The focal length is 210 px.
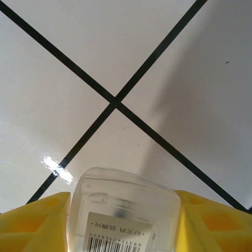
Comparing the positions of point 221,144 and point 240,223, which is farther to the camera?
point 221,144

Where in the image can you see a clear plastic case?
[125, 210]

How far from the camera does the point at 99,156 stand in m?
0.115

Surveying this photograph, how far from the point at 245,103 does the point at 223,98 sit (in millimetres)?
12

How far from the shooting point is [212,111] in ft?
0.359

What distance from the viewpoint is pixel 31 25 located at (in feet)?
0.329

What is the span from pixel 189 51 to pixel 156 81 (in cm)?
2.1

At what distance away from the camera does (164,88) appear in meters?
0.107

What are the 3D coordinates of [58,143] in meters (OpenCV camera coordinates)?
(-0.038, 0.010, 0.114)

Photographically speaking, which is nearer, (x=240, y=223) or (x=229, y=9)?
(x=240, y=223)

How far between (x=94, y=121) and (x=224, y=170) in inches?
3.02

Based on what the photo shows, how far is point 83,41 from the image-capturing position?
0.102m

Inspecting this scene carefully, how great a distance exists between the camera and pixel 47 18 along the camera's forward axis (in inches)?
3.92

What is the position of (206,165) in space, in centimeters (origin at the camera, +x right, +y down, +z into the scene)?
(4.4, 2.2, 11.6)

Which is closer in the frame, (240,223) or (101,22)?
(240,223)

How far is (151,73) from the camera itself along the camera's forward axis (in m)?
0.105

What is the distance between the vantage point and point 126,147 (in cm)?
11.4
